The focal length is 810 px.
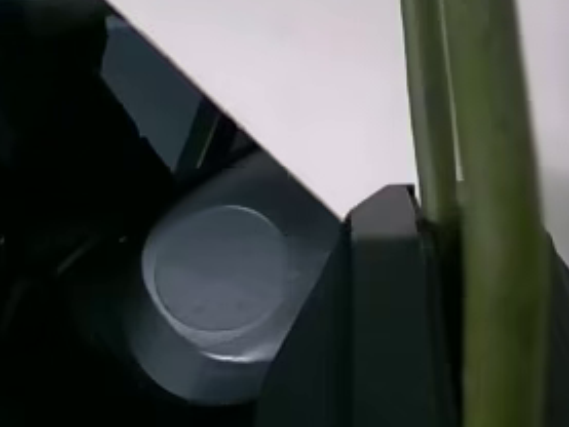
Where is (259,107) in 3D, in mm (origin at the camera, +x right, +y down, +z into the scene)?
(-5, -22, 165)

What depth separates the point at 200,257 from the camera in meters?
0.329

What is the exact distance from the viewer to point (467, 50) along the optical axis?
0.197ft

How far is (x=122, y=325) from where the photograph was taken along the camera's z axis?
0.341 meters

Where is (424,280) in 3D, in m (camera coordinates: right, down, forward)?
(0.012, 0.006, 0.072)

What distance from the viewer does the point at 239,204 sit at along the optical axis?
1.072 ft

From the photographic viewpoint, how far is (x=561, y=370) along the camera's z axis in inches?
2.58

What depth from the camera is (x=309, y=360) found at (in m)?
0.068

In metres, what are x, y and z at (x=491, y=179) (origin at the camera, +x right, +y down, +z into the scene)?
(0.016, -0.003, 0.061)

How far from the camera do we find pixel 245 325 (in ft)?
1.049

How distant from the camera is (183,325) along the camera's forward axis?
32.7 cm

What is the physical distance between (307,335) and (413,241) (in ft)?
0.045

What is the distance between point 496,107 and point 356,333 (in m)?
0.022

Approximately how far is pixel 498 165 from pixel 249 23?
0.376 ft

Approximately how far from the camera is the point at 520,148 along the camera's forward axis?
61 millimetres

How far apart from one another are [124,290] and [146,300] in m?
0.017
